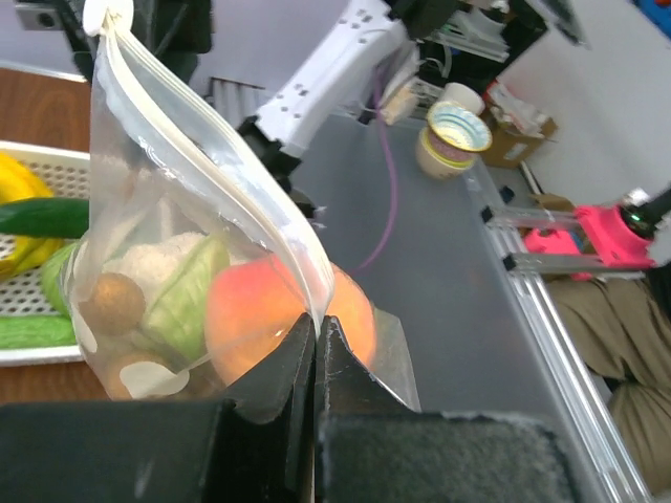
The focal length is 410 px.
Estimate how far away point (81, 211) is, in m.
0.43
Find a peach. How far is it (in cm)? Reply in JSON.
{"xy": [255, 304], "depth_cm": 13.9}
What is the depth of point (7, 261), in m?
0.41
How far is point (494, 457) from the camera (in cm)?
3.1
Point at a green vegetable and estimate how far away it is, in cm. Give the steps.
Location: (36, 217)
Opposite edges: (43, 237), (45, 198)
Apparent size = √((45 − 43)² + (237 − 198)²) = 39 px
True size ≈ 3.8 cm
Distance from the camera = focal length × true size ÷ apparent size = 410 × 3.8 ÷ 39 = 39.9 cm
